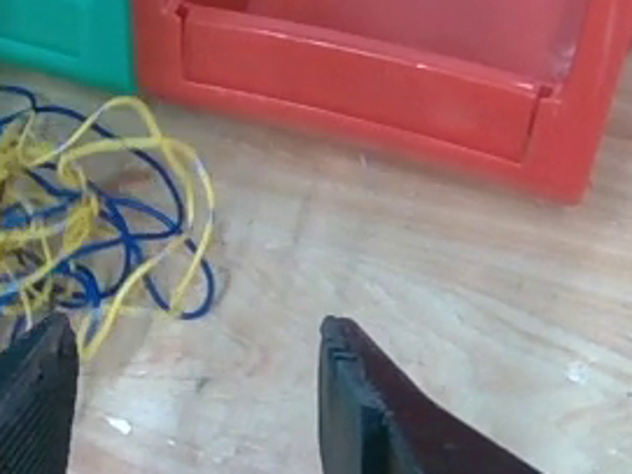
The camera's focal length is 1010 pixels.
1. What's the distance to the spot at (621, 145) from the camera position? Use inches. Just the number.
10.6
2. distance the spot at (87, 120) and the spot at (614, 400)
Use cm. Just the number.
16.9
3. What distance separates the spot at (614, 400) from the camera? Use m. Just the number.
0.252
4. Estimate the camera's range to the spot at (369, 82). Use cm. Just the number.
24.4
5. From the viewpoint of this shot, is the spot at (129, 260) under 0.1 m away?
No.
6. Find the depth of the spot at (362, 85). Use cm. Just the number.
24.5
